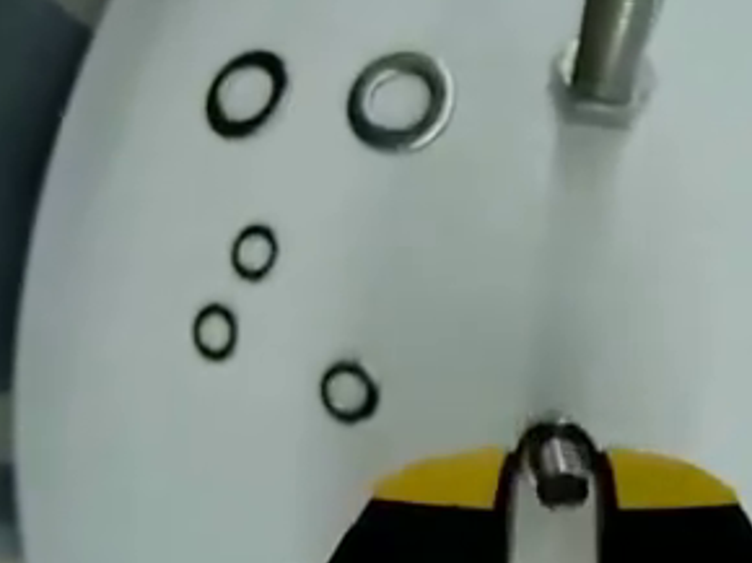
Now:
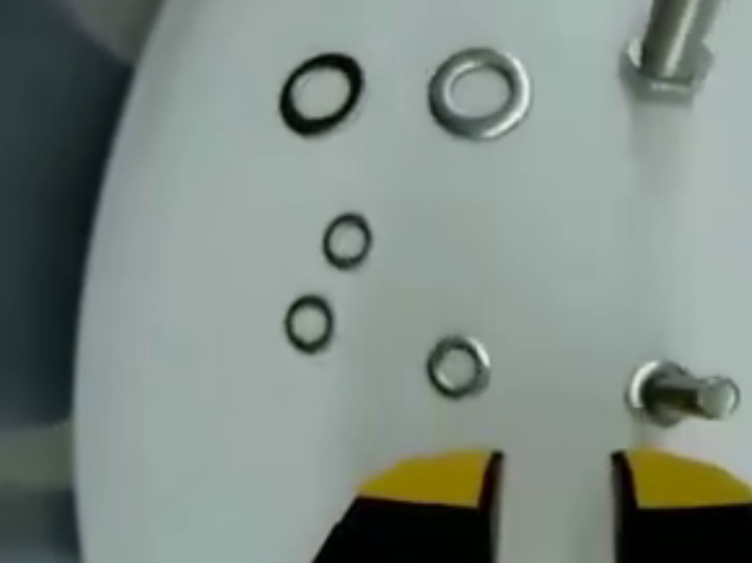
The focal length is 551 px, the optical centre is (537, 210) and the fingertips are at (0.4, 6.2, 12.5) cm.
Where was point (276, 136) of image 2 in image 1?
[198, 136]
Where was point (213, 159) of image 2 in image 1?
[142, 156]
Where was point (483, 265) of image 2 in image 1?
[385, 286]
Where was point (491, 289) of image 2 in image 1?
[393, 308]
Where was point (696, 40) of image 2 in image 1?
[632, 59]
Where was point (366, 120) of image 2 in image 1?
[286, 125]
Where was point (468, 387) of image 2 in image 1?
[358, 411]
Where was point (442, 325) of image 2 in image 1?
[339, 345]
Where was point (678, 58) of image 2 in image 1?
[611, 77]
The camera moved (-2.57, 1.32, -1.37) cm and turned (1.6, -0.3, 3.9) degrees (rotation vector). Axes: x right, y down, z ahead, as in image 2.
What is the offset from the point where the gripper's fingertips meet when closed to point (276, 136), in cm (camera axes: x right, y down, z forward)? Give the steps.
In image 1: (198, 136)
Lens distortion: too large to triangulate
Depth by eye ~ 18.5 cm
Right of the camera ~ -9.6 cm
Down from the camera ~ -2.7 cm
From the fingertips = (right, down, depth) - fingertips = (-9.6, -2.7, 18.5) - (0.4, 6.2, 12.5) = (-10.0, -8.9, 6.0) cm
Between the fingers? no
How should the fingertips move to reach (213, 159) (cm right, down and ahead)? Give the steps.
In image 1: (142, 156)
Lens distortion: too large to triangulate
Depth by eye ~ 18.2 cm
Right of the camera ~ -12.2 cm
Down from the camera ~ -1.9 cm
From the fingertips = (right, down, depth) - fingertips = (-12.2, -1.9, 18.2) - (0.4, 6.2, 12.5) = (-12.6, -8.1, 5.7) cm
Between the fingers? no
